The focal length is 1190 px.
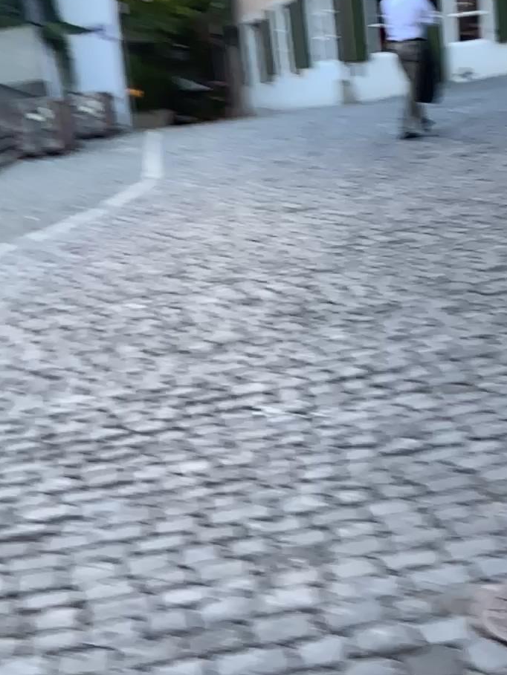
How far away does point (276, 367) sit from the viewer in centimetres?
478

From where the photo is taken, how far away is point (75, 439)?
4198 millimetres

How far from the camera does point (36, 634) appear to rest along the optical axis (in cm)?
275

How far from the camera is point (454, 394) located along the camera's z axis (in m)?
4.15

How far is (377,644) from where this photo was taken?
2.52m

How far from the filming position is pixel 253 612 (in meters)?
2.75

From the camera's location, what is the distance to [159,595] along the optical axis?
2891mm

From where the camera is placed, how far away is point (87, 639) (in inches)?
106
